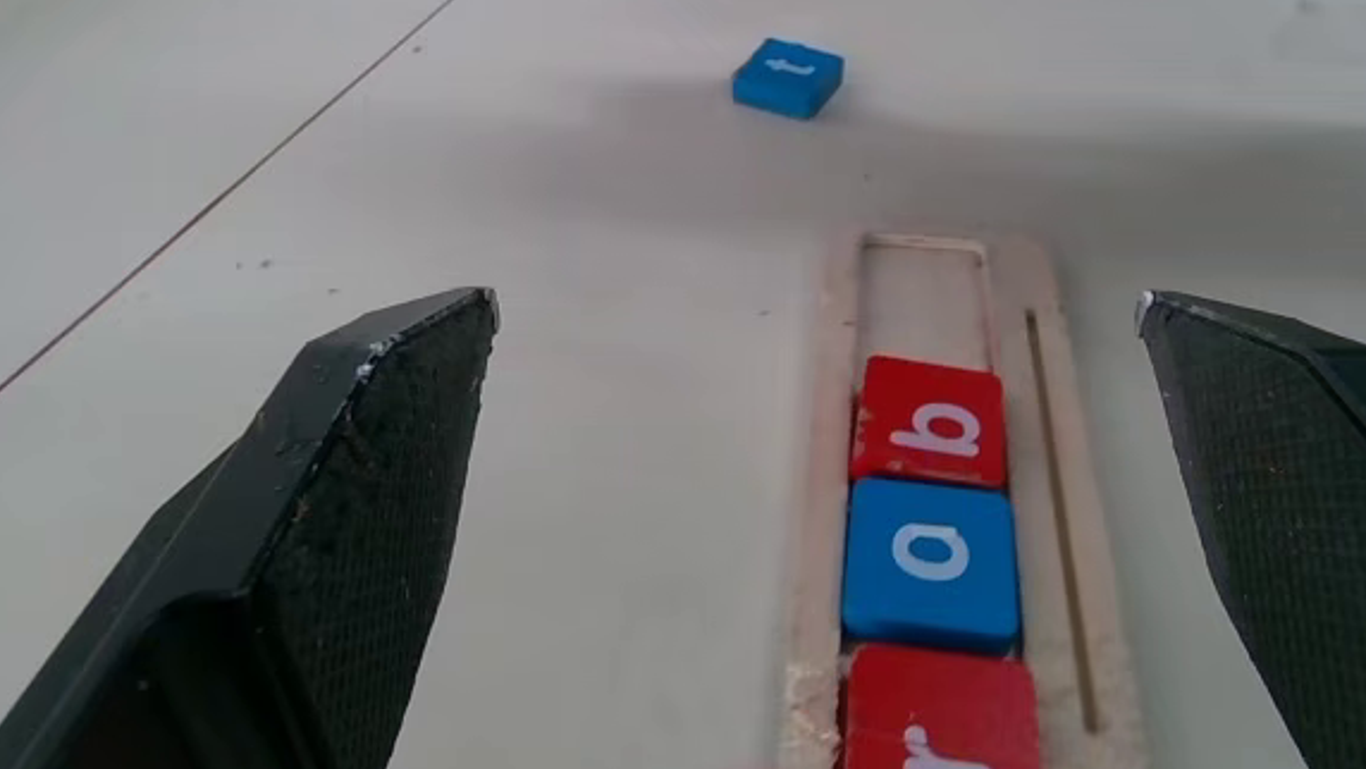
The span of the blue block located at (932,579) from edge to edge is 31 millimeters.
